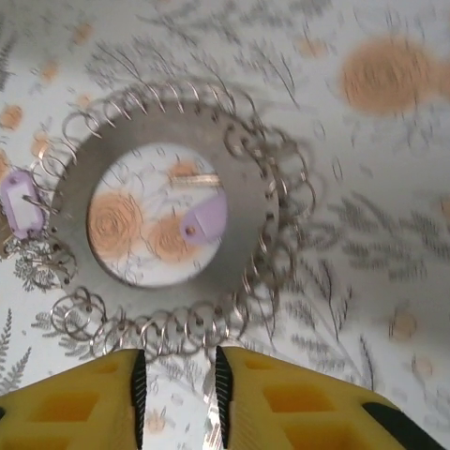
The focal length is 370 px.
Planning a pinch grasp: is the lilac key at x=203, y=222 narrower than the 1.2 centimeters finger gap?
no
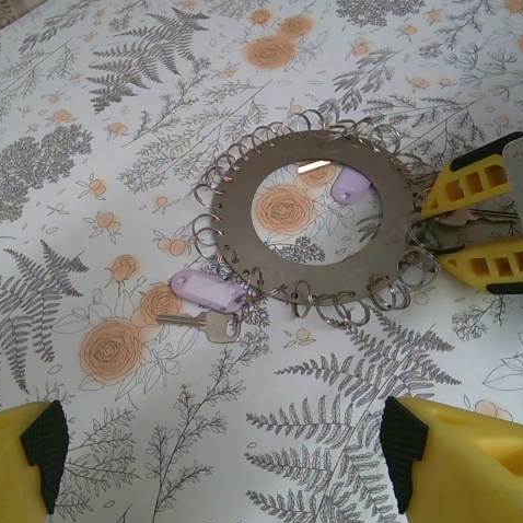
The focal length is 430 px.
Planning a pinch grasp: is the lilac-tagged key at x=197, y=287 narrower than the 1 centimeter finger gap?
no
